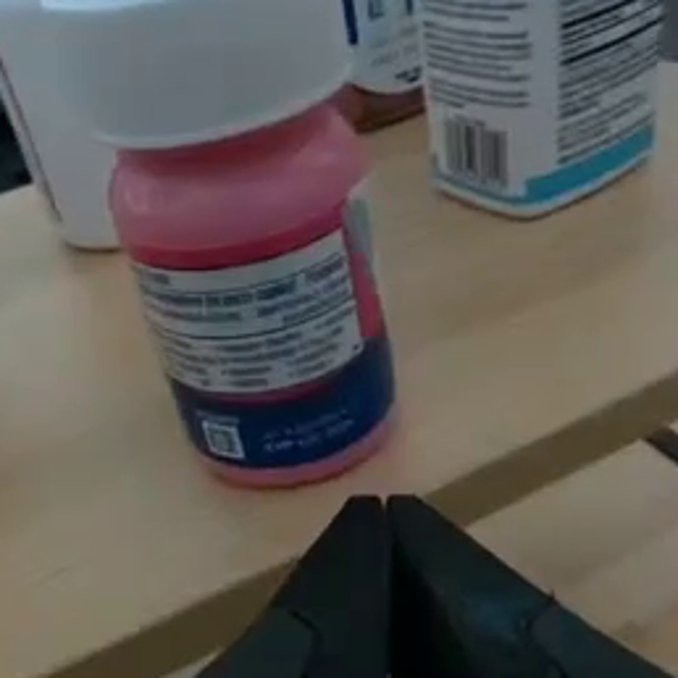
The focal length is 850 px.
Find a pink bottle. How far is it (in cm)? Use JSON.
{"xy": [193, 17], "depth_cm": 9.9}
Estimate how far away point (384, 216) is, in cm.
21.0
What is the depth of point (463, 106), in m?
0.19
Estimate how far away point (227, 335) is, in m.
0.12
